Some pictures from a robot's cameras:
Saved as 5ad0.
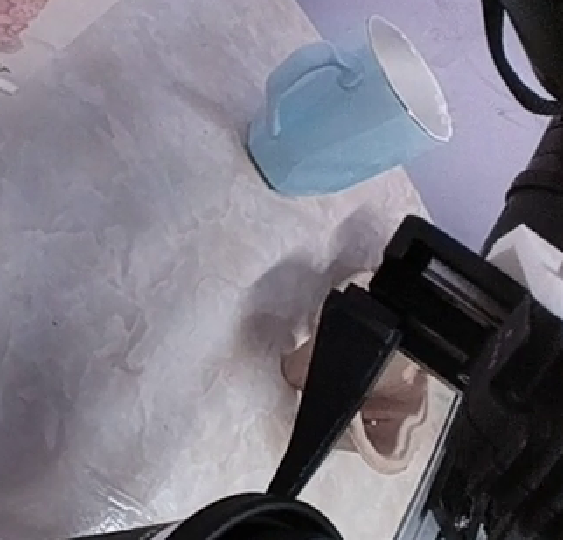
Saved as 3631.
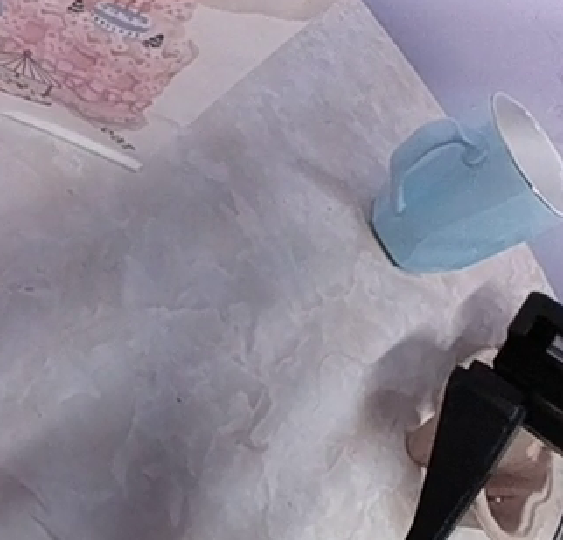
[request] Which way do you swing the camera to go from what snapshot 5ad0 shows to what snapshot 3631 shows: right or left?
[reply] left
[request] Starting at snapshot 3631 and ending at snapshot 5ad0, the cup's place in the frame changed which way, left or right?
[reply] left
